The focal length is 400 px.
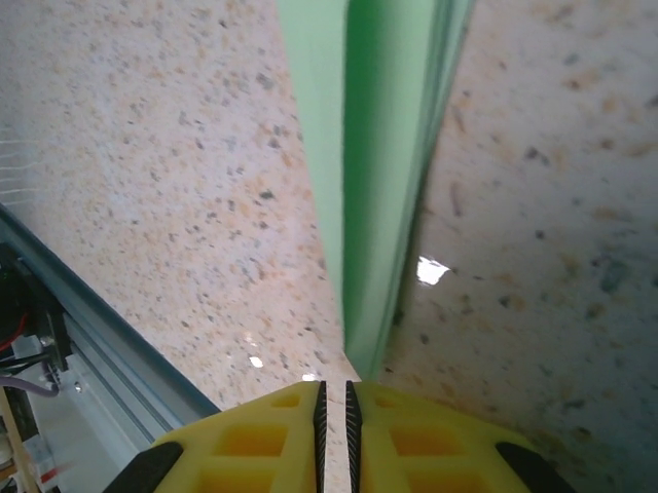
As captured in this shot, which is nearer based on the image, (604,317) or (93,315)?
(604,317)

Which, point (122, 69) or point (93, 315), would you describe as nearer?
point (122, 69)

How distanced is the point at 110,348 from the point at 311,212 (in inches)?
8.94

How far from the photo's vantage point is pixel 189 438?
64mm

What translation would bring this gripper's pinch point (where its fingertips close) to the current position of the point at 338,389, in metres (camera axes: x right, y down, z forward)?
(0.001, 0.003, 0.017)

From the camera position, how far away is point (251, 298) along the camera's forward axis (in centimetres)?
12.8

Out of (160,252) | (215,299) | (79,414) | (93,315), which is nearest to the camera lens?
(215,299)

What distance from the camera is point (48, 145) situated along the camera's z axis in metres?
0.239

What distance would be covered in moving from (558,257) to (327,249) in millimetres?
49

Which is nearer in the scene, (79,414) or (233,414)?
(233,414)

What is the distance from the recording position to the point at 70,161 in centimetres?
21.9

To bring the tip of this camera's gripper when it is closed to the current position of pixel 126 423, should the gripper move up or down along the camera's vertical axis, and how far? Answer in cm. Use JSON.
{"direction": "down", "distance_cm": 8.6}

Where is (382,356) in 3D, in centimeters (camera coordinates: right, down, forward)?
(1.2, 2.4, 9.2)

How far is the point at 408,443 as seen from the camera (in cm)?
7.0

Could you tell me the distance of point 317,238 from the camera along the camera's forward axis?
0.329ft

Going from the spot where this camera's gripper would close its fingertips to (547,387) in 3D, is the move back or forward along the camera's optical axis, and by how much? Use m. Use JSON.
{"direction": "back", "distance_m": 0.023}

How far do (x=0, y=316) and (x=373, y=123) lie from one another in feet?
1.385

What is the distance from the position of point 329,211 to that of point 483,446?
0.055m

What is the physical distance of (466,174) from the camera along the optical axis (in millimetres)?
70

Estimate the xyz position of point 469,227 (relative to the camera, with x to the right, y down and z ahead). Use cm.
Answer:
(2.5, -0.4, 7.2)

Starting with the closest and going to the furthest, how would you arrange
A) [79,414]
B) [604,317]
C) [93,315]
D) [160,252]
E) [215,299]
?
1. [604,317]
2. [215,299]
3. [160,252]
4. [93,315]
5. [79,414]

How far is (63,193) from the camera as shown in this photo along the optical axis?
0.244 metres

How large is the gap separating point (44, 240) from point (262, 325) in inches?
10.95

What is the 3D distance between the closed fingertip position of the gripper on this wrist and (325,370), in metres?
0.019

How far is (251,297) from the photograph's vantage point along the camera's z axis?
0.128 metres

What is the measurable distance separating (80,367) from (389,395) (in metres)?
0.345

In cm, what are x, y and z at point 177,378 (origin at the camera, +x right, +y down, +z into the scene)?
(-7.3, 6.1, 19.1)
